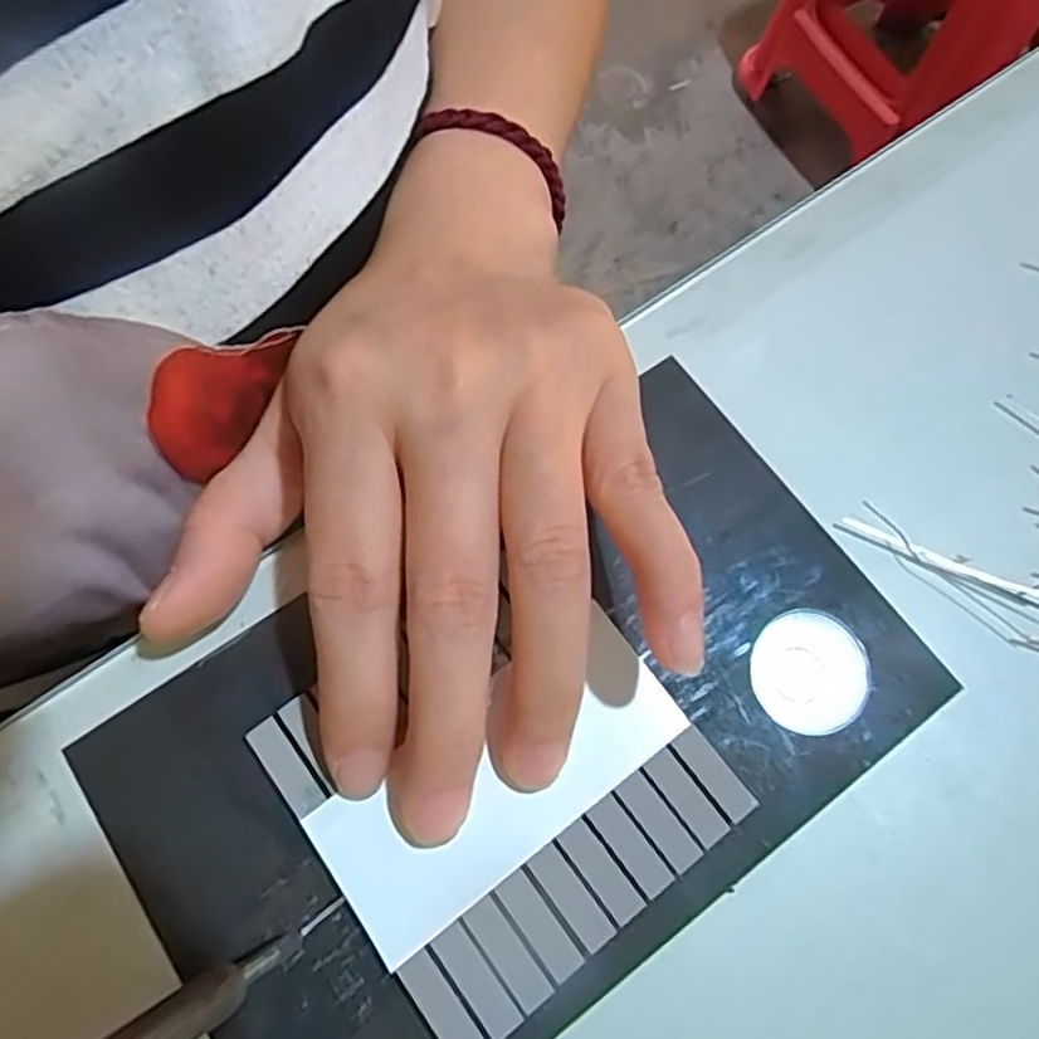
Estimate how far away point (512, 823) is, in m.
0.163
